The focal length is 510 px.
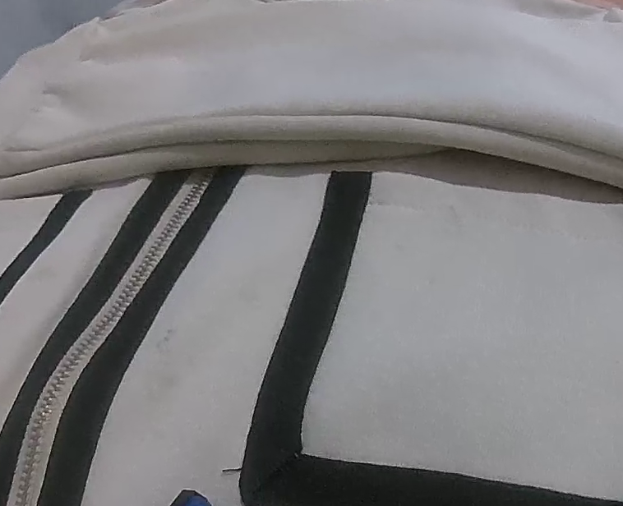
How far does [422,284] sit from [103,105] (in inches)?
8.01

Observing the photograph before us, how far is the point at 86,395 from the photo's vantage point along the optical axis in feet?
0.441

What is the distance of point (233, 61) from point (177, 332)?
0.175m

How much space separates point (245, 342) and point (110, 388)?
4.3 centimetres

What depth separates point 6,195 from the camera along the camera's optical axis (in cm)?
23.0

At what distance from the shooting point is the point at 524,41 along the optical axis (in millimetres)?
236

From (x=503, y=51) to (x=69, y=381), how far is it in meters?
0.232

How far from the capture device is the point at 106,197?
0.208 meters

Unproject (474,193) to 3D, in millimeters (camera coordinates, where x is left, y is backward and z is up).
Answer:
(-56, -172, 22)

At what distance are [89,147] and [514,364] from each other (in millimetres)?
202

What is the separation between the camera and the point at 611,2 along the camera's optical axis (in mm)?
345

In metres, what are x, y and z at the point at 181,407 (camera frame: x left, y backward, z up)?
(0.036, -0.129, -0.039)

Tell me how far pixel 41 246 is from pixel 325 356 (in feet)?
0.447

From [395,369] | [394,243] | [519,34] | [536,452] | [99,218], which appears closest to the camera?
[536,452]

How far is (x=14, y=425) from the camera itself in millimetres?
130

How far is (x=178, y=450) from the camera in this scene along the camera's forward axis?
11.9cm

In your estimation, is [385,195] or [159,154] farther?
[159,154]

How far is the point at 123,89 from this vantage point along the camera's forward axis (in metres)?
0.264

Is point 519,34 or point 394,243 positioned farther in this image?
point 519,34

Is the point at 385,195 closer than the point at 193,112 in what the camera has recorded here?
Yes

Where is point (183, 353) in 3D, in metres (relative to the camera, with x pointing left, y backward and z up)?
(0.037, -0.142, -0.027)

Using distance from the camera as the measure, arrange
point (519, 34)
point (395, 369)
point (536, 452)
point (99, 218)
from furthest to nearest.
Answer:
point (519, 34) → point (99, 218) → point (395, 369) → point (536, 452)

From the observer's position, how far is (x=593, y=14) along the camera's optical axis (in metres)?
0.290
